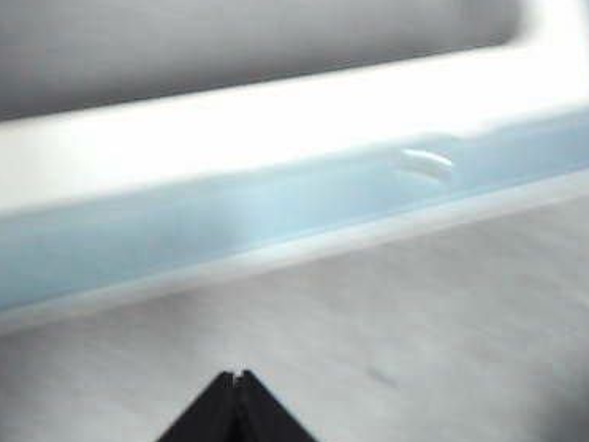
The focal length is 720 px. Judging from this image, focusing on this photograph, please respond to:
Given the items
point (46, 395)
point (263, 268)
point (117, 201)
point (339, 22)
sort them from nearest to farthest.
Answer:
point (117, 201), point (46, 395), point (263, 268), point (339, 22)

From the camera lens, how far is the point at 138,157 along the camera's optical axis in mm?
160

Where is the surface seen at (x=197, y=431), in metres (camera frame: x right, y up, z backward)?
(-0.014, -0.031, -0.103)

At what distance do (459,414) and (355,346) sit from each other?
0.044 meters

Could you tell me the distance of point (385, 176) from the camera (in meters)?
0.186

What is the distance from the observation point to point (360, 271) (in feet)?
0.746

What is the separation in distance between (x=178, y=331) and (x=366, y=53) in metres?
0.110

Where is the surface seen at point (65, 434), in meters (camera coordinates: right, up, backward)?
(-0.060, -0.057, -0.184)

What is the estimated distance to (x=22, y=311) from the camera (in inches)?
5.70

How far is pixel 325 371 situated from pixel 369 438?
25 mm

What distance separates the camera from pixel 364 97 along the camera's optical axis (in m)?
0.188

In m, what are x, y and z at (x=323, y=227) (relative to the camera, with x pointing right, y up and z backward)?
(0.007, -0.002, -0.177)

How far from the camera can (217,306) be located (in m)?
0.206

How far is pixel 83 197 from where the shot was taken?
0.153 m

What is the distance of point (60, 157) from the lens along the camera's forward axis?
153 mm

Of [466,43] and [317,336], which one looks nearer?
[317,336]

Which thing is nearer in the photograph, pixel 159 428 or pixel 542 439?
pixel 159 428

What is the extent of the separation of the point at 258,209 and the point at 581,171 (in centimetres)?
10.1

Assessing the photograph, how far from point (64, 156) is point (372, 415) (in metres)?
0.126

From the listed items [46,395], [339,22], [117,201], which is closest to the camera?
[117,201]

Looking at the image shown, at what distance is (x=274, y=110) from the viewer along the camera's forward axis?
0.176m

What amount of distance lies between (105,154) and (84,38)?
6.0cm

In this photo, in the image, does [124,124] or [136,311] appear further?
[136,311]
